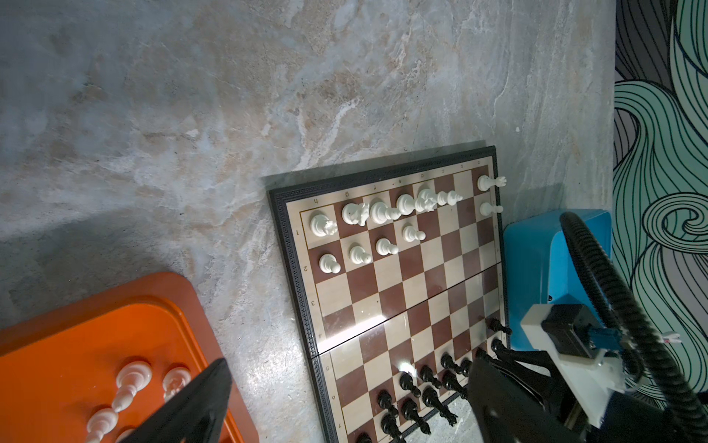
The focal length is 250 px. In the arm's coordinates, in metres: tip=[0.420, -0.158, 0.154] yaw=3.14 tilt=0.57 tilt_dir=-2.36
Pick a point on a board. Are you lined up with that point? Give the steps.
Board: at (406, 308)
Spot straight below the gripper: (279, 276)
Error right in the image ≈ 0.134 m
Error up in the image ≈ -0.045 m
Image right, in the arm's axes = (cos(yaw), sin(yaw)) = (cos(3.14), sin(3.14)) = (-1.000, 0.002)
Image up, in the arm's axes = (-sin(yaw), cos(yaw)) = (-0.002, -1.000)
Move = error right × image right + error up × image up = 0.134 × (-1.000, 0.002) + (-0.045) × (-0.002, -1.000) = (-0.134, 0.045) m
Target = tip + move = (0.420, -0.158) + (-0.134, 0.045) = (0.286, -0.113) m
Length of the move = √((-0.134)² + 0.045²) = 0.141 m
Lined up (within 0.02 m)? 0.141 ≥ 0.02, so no
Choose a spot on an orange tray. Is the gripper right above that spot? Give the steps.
Orange tray: at (65, 353)
Spot straight below the gripper: (279, 276)
Error right in the image ≈ -0.139 m
Error up in the image ≈ -0.030 m
Image right, in the arm's axes = (cos(yaw), sin(yaw)) = (cos(3.14), sin(3.14)) = (-1.000, 0.002)
Image up, in the arm's axes = (-sin(yaw), cos(yaw)) = (-0.002, -1.000)
Move = error right × image right + error up × image up = -0.139 × (-1.000, 0.002) + (-0.030) × (-0.002, -1.000) = (0.139, 0.030) m
Target = tip + move = (0.420, -0.158) + (0.139, 0.030) = (0.559, -0.128) m
Length of the move = √(0.139² + 0.030²) = 0.142 m
Lined up (within 0.02 m)? 0.142 ≥ 0.02, so no
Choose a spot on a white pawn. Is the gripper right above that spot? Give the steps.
White pawn: at (485, 182)
Spot straight below the gripper: (279, 276)
Error right in the image ≈ 0.244 m
Error up in the image ≈ 0.086 m
Image right, in the arm's axes = (cos(yaw), sin(yaw)) = (cos(3.14), sin(3.14)) = (-1.000, 0.002)
Image up, in the arm's axes = (-sin(yaw), cos(yaw)) = (-0.002, -1.000)
Move = error right × image right + error up × image up = 0.244 × (-1.000, 0.002) + 0.086 × (-0.002, -1.000) = (-0.244, -0.086) m
Target = tip + move = (0.420, -0.158) + (-0.244, -0.086) = (0.176, -0.244) m
Length of the move = √((-0.244)² + (-0.086)²) = 0.259 m
Lined up (within 0.02 m)? 0.259 ≥ 0.02, so no
